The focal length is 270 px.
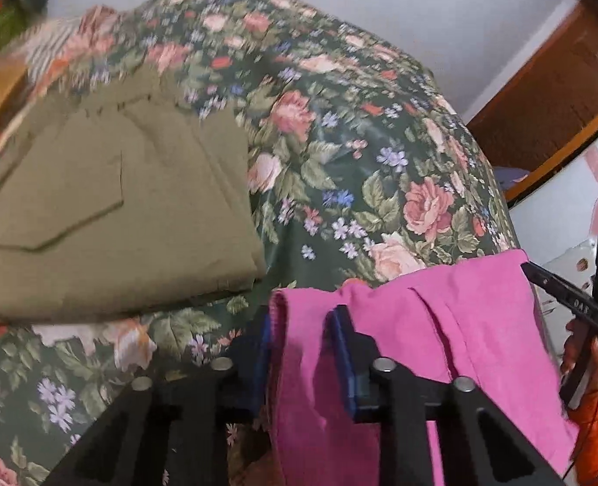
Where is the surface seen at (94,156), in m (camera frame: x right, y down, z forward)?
(-0.131, -0.056, 0.128)

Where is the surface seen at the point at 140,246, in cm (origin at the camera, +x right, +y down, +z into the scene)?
(-8.2, 0.2, 12.2)

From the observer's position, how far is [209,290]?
14.0cm

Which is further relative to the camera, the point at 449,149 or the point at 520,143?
the point at 520,143

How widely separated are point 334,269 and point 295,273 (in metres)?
0.028

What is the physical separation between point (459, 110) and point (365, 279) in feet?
7.898

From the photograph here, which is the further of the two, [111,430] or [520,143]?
[520,143]

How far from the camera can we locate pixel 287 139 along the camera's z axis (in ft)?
0.679

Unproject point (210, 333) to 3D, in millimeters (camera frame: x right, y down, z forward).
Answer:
(-51, 52, 142)

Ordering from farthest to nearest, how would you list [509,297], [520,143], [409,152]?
[520,143], [409,152], [509,297]

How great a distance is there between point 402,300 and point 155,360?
142mm

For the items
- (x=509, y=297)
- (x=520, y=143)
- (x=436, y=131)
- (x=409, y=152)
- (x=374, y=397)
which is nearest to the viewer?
(x=374, y=397)

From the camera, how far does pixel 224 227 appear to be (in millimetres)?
148

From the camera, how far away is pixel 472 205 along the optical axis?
29.9 cm

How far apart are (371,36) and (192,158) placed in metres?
0.522

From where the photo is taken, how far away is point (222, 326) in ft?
0.486

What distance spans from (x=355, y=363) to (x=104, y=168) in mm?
168

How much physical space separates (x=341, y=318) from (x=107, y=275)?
114 mm

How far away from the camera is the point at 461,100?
168.6 centimetres

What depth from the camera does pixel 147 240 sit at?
0.409 ft

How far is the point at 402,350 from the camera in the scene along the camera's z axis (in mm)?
120

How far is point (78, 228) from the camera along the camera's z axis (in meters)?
0.109

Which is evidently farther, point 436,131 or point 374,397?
point 436,131
